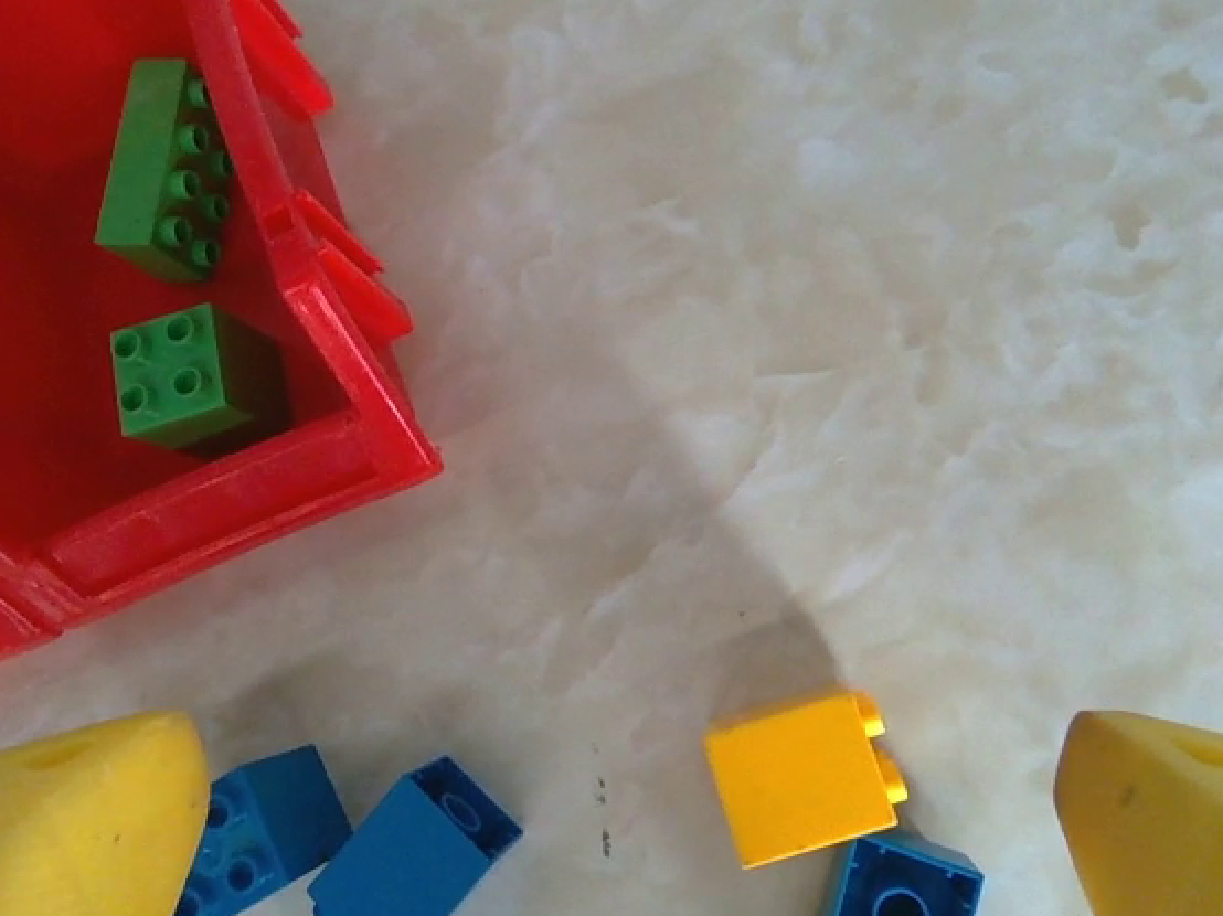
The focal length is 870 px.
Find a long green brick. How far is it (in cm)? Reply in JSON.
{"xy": [171, 166], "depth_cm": 26.8}
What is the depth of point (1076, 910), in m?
0.220
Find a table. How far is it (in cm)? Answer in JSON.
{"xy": [983, 221], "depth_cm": 26.1}
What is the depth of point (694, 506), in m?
0.255
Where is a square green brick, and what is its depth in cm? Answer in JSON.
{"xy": [186, 376], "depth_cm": 24.0}
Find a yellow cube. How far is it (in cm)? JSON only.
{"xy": [804, 778], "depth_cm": 20.6}
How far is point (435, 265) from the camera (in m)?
0.283
